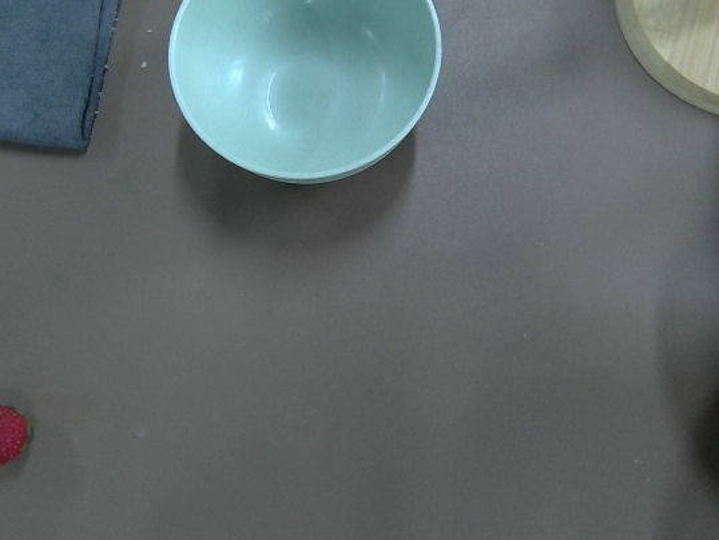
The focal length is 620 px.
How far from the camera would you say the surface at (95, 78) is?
roughly 35.7 cm
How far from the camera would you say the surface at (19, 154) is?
roughly 35.7 cm
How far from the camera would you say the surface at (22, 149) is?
roughly 35.8 cm
